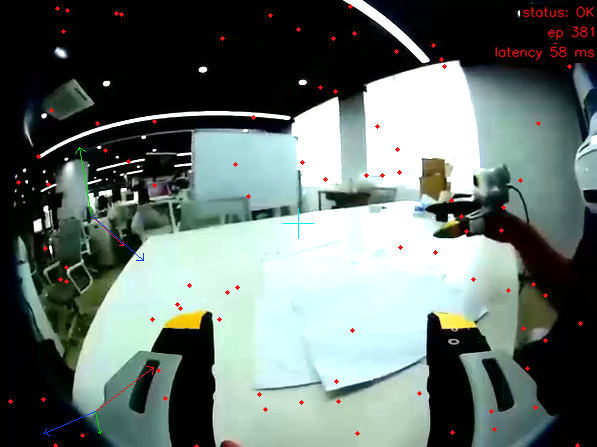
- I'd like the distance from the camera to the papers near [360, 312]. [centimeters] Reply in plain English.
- The camera is separated from the papers near [360, 312] by 29.6 cm.
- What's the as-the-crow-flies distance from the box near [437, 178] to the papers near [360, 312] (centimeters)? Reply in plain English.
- The papers near [360, 312] lie at a distance from the box near [437, 178] of about 159.3 cm.
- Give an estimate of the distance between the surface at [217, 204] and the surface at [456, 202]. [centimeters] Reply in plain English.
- A string stretched from the surface at [217, 204] to the surface at [456, 202] would measure 116.9 cm.
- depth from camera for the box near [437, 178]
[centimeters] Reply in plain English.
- The camera depth at the box near [437, 178] is 143.0 cm.
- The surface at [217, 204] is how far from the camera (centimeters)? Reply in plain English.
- Relative to the camera, the surface at [217, 204] sits at a depth of 108.9 cm.
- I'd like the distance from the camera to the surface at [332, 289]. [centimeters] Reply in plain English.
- From where the picture was taken, the surface at [332, 289] is about 37.8 cm away.
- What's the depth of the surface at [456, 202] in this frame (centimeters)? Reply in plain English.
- By my estimate, the surface at [456, 202] is 36.1 cm from the camera.
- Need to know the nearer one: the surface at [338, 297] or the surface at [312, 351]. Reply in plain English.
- Depth-wise, of the surface at [338, 297] and the surface at [312, 351], the nearer is the surface at [312, 351].
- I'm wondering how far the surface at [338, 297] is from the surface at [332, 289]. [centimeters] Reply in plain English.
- The surface at [332, 289] and the surface at [338, 297] sit about 3.4 cm from each other.
